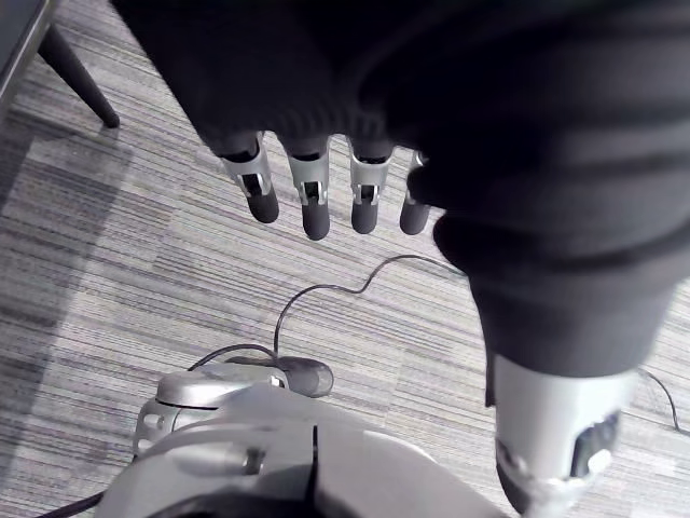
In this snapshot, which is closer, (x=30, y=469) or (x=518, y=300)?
(x=518, y=300)

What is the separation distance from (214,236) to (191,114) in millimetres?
518

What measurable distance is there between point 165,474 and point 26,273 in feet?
2.047

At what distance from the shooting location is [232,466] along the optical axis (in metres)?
0.101

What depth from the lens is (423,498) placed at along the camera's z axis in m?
0.092

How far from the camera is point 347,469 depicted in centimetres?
9.7

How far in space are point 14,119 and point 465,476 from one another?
40.20 inches

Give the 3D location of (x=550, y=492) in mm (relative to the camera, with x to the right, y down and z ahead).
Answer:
(53, 60, 90)

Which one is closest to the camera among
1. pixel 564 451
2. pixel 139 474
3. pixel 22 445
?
pixel 564 451

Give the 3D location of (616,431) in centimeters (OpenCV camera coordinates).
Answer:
(6.4, 4.0, 8.1)

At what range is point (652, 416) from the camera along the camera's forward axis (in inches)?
28.69

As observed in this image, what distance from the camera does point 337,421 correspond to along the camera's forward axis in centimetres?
13.2

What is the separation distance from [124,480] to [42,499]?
2.183 feet

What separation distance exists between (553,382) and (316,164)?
0.124m

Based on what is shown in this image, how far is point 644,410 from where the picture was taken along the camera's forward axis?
0.724 meters

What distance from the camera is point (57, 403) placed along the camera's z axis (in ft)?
1.705

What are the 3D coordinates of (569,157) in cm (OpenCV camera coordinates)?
(3.2, -1.7, 4.9)

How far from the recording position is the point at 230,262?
57.5 centimetres

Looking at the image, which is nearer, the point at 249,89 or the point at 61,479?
the point at 249,89

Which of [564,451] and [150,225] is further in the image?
[150,225]

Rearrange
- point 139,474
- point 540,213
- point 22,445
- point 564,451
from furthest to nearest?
point 22,445 > point 139,474 > point 564,451 > point 540,213

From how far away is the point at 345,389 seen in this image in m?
0.613

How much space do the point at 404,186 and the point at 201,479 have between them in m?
0.609
